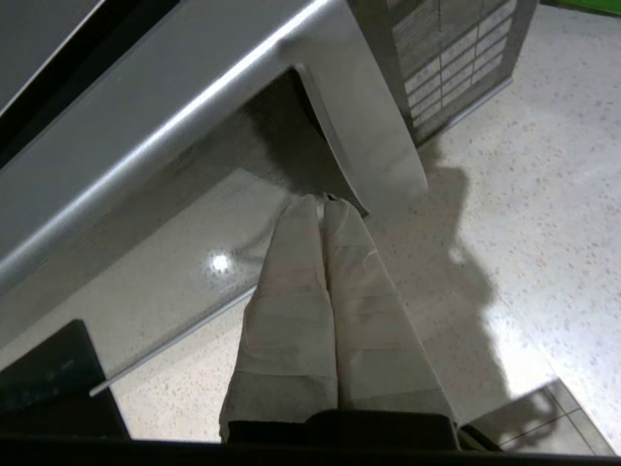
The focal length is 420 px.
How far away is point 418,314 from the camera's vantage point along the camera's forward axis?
0.36m

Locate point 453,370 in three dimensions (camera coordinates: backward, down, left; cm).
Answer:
(-34.7, 11.2, -11.5)

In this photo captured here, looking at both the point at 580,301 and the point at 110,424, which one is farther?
the point at 110,424

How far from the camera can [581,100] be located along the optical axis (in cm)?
32.7

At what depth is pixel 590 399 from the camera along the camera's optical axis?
1.052 ft

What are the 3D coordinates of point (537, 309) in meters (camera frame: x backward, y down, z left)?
(-0.331, 0.059, -0.173)

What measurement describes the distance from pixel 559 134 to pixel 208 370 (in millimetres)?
373

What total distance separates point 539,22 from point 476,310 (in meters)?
0.23

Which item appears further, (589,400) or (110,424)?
(110,424)

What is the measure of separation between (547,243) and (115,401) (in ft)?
1.48

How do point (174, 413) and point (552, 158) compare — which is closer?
point (552, 158)

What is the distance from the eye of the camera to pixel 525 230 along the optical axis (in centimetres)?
33.6

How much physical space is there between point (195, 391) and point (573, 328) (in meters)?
0.34

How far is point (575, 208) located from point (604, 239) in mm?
30

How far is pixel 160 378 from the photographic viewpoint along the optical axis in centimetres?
42.9

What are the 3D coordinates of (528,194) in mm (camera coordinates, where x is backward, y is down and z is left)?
(-336, -30, -169)

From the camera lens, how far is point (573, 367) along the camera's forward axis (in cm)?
32.4

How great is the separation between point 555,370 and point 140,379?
39.1cm

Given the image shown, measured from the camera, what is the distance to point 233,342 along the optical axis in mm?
406

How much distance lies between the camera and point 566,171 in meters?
0.33

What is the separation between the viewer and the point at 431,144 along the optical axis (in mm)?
360
